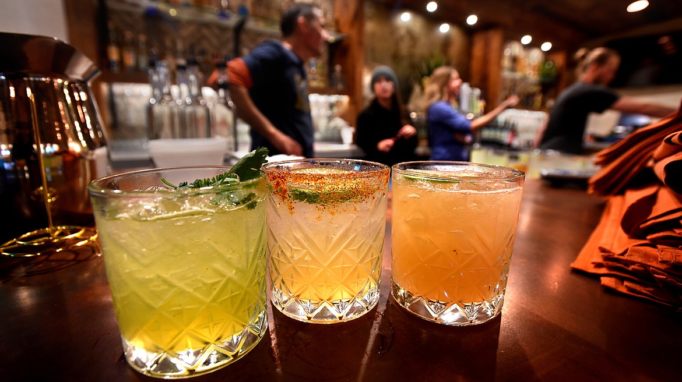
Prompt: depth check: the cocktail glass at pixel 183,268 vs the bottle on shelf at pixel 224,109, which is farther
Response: The bottle on shelf.

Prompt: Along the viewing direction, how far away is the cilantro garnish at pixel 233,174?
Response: 24.3 centimeters.

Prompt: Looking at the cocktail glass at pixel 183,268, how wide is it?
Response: 8.3 centimeters.

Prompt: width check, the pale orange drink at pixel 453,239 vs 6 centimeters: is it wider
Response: Yes.

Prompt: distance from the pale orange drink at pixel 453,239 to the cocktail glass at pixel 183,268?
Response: 15.9 centimeters.

